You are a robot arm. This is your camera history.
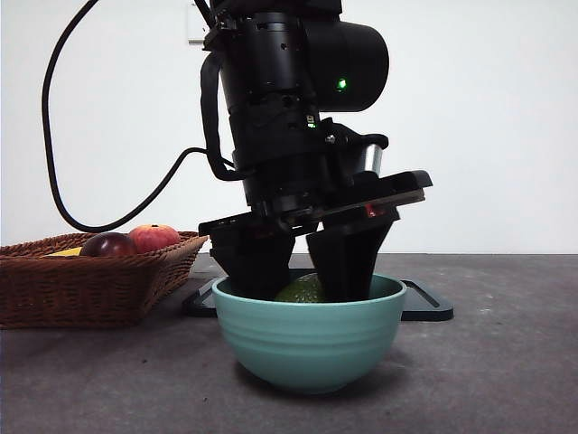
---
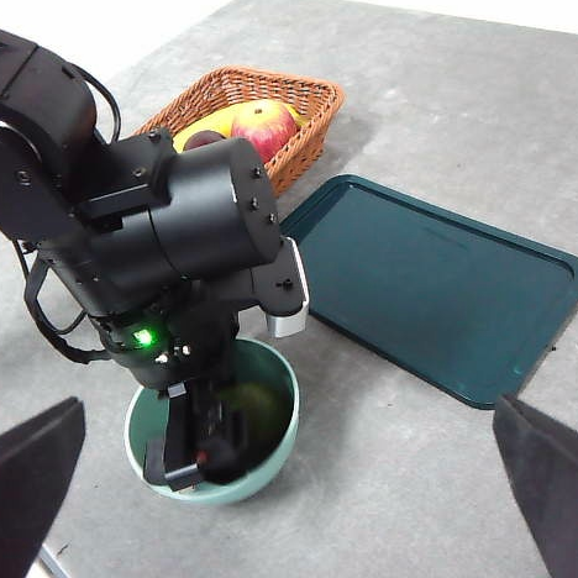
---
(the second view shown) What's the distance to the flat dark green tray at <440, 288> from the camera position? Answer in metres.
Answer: 0.469 metres
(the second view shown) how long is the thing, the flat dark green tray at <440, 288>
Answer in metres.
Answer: 0.271 metres
